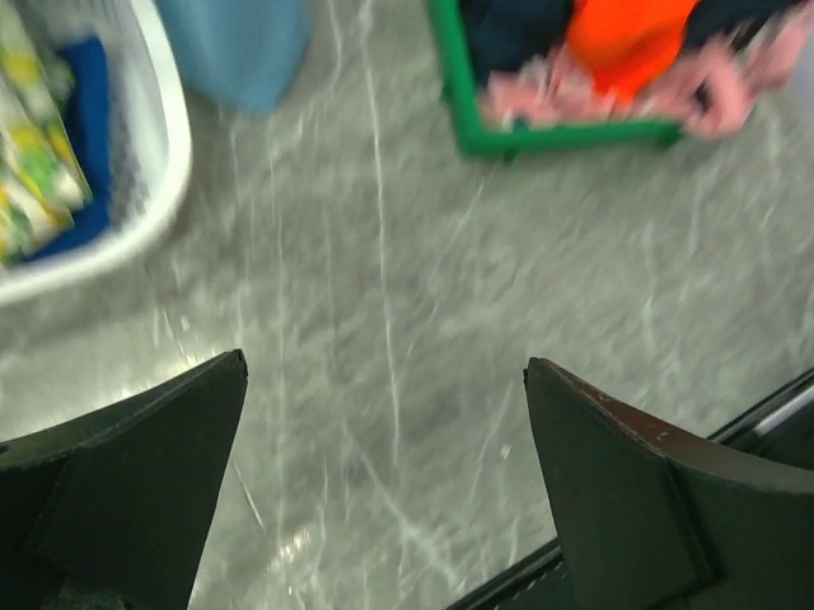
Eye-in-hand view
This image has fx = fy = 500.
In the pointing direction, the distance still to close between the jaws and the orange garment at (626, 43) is 0.255 m.
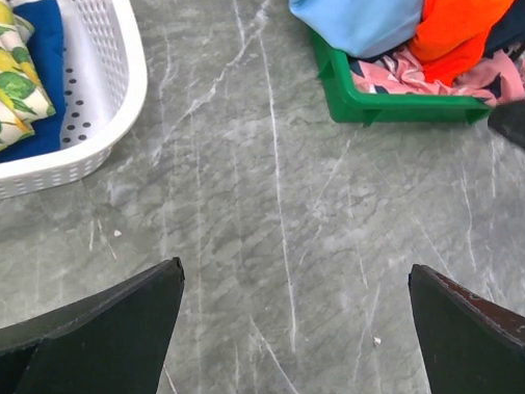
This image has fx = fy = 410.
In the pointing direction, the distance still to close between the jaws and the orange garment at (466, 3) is 0.292 m.
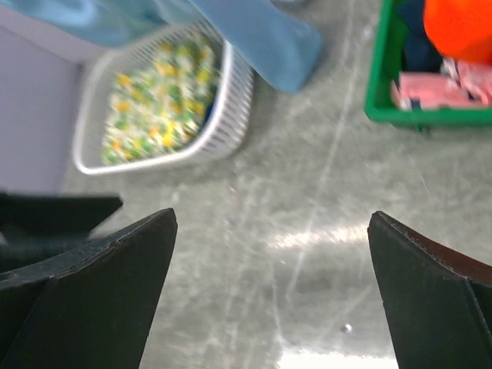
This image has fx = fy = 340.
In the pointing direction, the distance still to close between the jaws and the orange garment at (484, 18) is 0.151 m.
